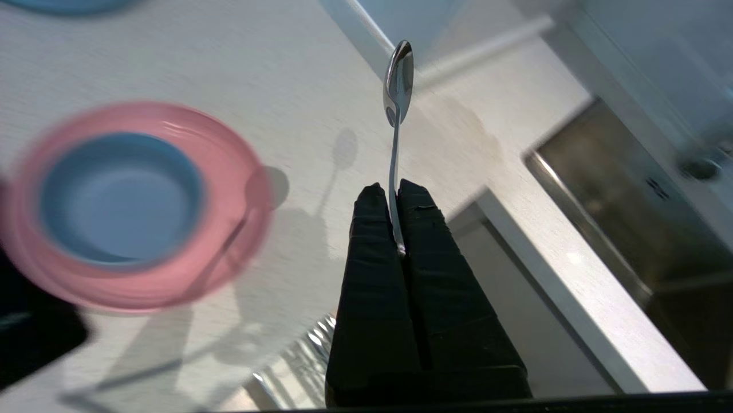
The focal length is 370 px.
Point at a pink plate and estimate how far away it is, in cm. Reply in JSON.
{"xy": [143, 289], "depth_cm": 31.0}
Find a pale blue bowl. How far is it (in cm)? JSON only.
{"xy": [121, 195], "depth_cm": 32.8}
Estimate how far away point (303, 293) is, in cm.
36.4
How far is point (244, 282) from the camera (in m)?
0.346
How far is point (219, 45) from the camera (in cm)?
43.6
